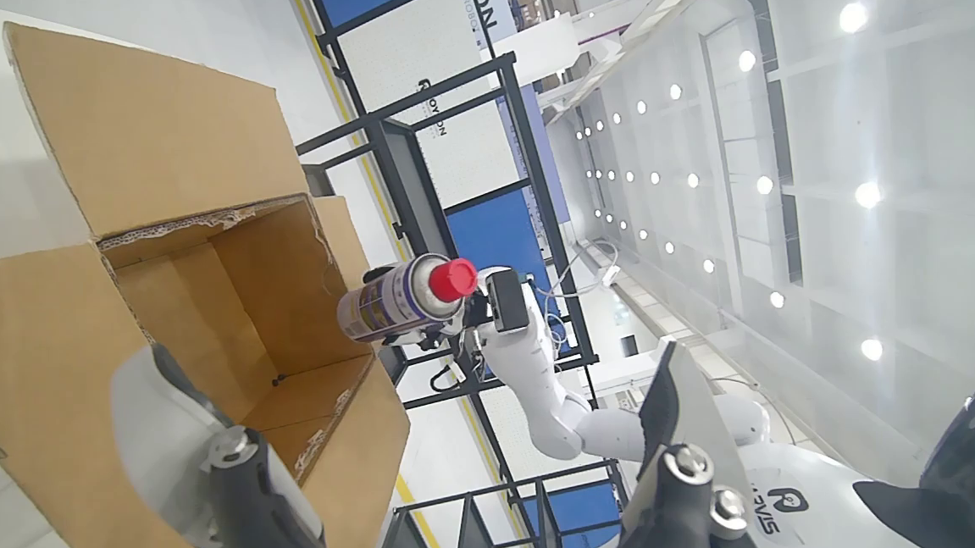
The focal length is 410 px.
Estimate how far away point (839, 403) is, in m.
4.329
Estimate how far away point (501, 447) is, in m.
3.533
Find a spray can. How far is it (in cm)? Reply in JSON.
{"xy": [423, 290], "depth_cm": 35.8}
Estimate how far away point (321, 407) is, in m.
0.458
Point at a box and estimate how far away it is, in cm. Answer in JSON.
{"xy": [212, 252], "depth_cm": 52.2}
